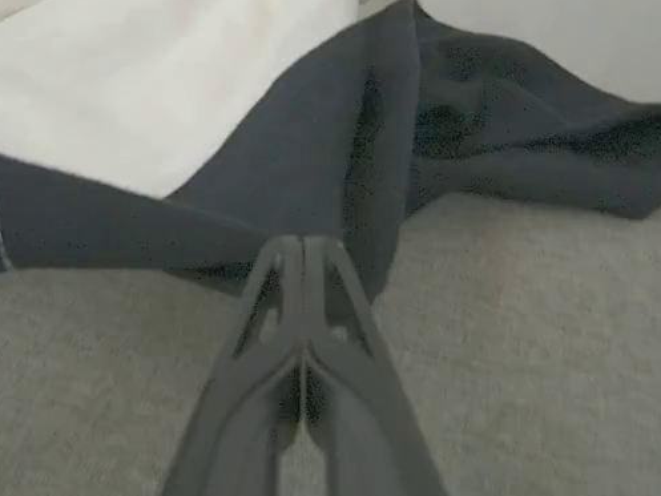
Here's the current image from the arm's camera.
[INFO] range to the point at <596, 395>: 0.20 m
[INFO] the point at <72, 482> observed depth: 0.17 m
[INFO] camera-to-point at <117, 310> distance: 0.21 m
